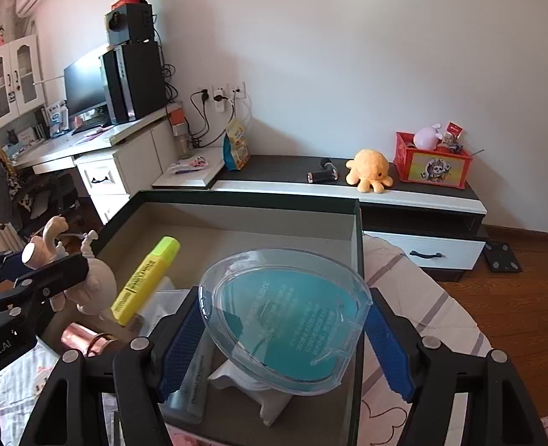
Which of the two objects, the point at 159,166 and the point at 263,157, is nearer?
the point at 159,166

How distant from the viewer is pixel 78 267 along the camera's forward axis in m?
0.125

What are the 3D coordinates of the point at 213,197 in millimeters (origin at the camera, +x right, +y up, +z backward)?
(-70, 30, -296)

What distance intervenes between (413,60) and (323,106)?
1.593 ft

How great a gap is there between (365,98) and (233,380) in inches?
47.07

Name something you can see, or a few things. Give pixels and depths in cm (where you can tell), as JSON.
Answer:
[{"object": "teal insert", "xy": [284, 317], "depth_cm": 10.2}, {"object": "box", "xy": [356, 274]}, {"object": "yellow highlighter", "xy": [147, 281], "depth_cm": 21.3}, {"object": "striped sheet", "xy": [436, 317], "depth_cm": 19.2}]

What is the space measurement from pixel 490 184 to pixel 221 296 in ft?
5.159

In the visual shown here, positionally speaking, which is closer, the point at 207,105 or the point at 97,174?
the point at 97,174

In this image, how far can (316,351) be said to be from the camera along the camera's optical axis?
94mm

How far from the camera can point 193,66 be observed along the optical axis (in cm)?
109.7

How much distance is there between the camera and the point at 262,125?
4.020 feet

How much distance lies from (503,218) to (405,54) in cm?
114.7

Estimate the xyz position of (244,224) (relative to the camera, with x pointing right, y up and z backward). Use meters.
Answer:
(-0.034, -0.001, -0.306)

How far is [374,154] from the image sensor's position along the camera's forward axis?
36.64 inches

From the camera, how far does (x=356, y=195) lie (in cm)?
94.1

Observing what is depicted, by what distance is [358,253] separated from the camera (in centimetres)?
20.6

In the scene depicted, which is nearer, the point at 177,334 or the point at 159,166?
the point at 177,334

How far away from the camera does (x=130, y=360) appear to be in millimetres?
62
